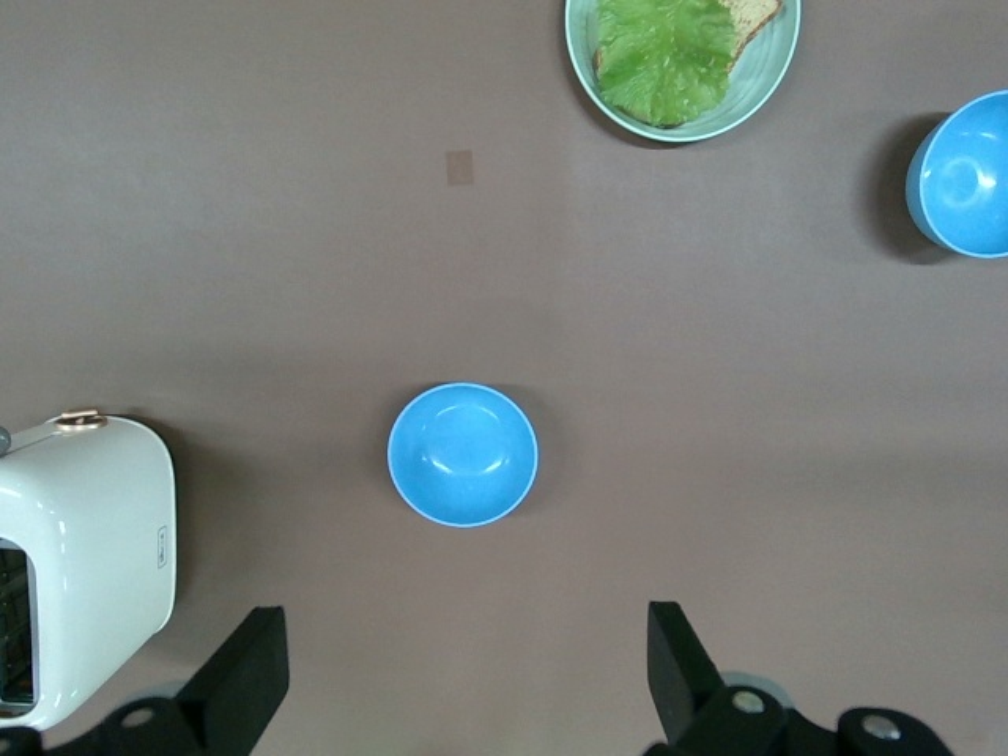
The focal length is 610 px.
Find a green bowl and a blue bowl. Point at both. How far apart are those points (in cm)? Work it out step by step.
Green bowl: at (764, 62), depth ≈ 53.0 cm
Blue bowl: at (463, 449), depth ≈ 58.5 cm
Offset across the image ≈ 43.6 cm
Depth offset = 58.5 - 53.0 = 5.5 cm
Straight-line distance = √(offset across the image² + depth offset²) = √(43.6² + 5.5²) = 43.9 cm
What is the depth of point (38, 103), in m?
0.541
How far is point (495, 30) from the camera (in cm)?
53.3
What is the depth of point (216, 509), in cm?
61.3
